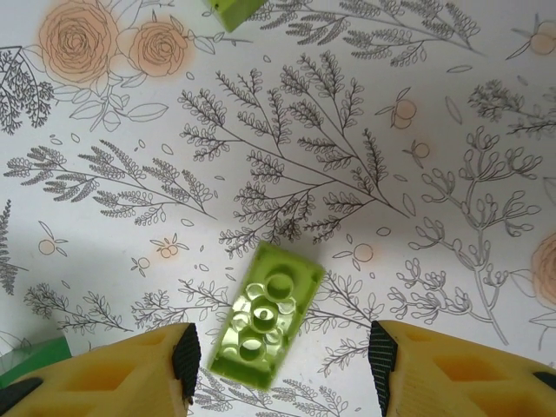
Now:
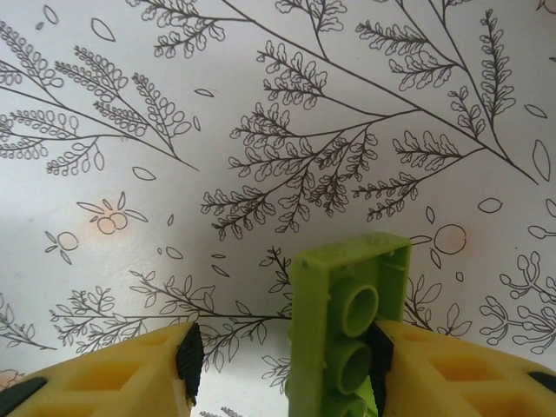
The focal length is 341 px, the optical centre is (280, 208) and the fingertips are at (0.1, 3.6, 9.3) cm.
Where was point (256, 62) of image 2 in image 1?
[246, 161]
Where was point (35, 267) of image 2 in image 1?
[124, 279]
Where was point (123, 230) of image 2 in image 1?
[175, 255]
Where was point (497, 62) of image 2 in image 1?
[374, 153]
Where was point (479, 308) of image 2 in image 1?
[387, 295]
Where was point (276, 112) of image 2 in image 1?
[258, 186]
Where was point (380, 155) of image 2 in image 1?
[316, 206]
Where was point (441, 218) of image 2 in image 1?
[356, 240]
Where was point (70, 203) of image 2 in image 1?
[146, 241]
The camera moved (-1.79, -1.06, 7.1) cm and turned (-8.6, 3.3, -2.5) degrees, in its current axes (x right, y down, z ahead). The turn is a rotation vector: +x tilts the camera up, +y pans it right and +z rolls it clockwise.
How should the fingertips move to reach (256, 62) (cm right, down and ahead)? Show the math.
In image 1: (246, 161)
Lens distortion: small
Without the rotation = (246, 161) rotated by (8.6, -3.3, 2.5) degrees = (228, 105)
Shift in y = 105 − 62 = 43 px
Pixels from centre = 105 − 208 = -103 px
Depth = (focal length × move down − pixels from centre × move ahead) ÷ shift = (341 × (-1.06) − (-103) × 7.1) ÷ 43 = (-361.46 − (-731.3)) ÷ 43 = 369.84 ÷ 43 = 8.6 cm
Right of the camera = (x − centre x) × depth ÷ focal length = (256 − 280) × 8.6 ÷ 341 = -0.6 cm
Down from the camera = (y − centre y) × depth ÷ focal length = (62 − 208) × 8.6 ÷ 341 = -3.7 cm
From the fingertips = (right, down, depth) − fingertips = (-0.6, -3.7, 8.6) − (0.1, 3.6, 9.3) = (-0.7, -7.3, -0.7) cm
Between the fingers? no
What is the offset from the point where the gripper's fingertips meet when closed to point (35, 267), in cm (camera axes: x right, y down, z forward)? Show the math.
In image 1: (124, 279)
Lens distortion: small
Without the rotation = (124, 279) rotated by (8.6, -3.3, 2.5) degrees = (101, 221)
Shift in x = 101 − 35 = 66 px
Pixels from centre = 101 − 280 = -179 px
Depth = (focal length × move right − pixels from centre × move ahead) ÷ shift = (341 × (-1.79) − (-179) × 7.1) ÷ 66 = (-610.39 − (-1270.9)) ÷ 66 = 660.51 ÷ 66 = 10.0 cm
Right of the camera = (x − centre x) × depth ÷ focal length = (35 − 280) × 10.0 ÷ 341 = -7.2 cm
Down from the camera = (y − centre y) × depth ÷ focal length = (267 − 208) × 10.0 ÷ 341 = 1.7 cm
From the fingertips = (right, down, depth) − fingertips = (-7.2, 1.7, 10.0) − (0.1, 3.6, 9.3) = (-7.3, -1.9, 0.7) cm
Between the fingers? no
